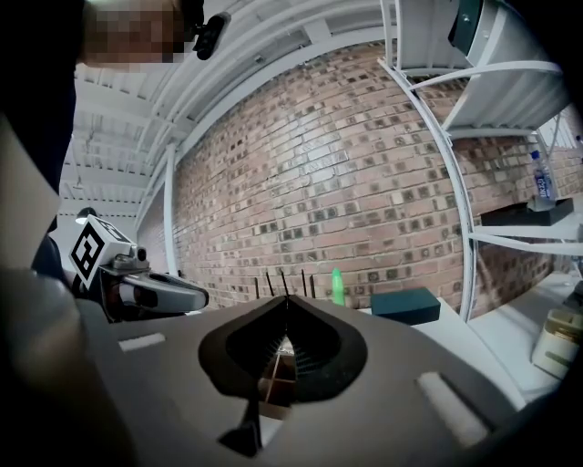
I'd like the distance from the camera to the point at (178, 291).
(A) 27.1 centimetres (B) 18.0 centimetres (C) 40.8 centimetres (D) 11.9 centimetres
D
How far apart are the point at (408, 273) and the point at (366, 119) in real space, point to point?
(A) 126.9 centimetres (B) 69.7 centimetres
B
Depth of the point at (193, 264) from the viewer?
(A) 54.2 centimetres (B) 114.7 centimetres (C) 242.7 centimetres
B
